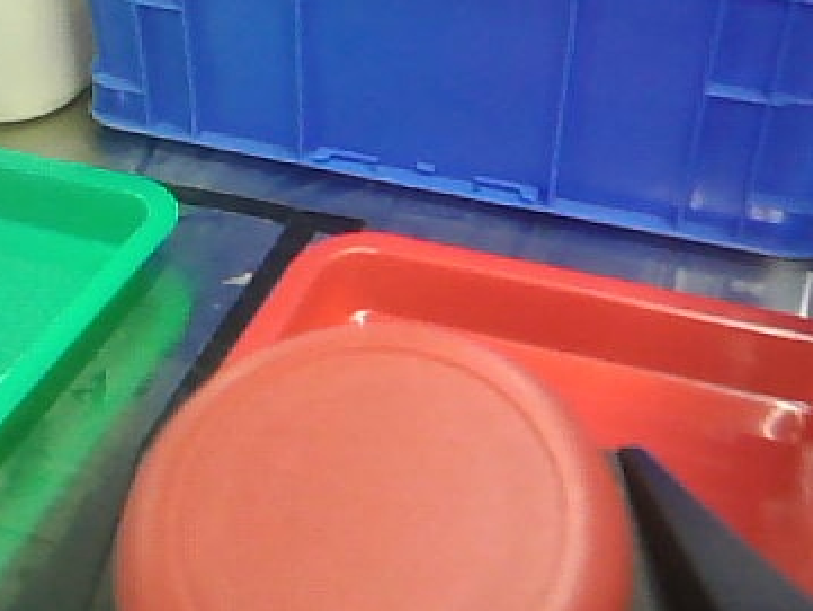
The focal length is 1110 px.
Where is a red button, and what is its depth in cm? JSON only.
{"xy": [372, 551], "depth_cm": 8.2}
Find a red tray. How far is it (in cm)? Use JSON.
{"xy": [793, 422], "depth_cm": 45.8}
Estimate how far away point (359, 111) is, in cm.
58.9
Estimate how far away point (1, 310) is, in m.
0.51
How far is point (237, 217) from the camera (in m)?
0.58
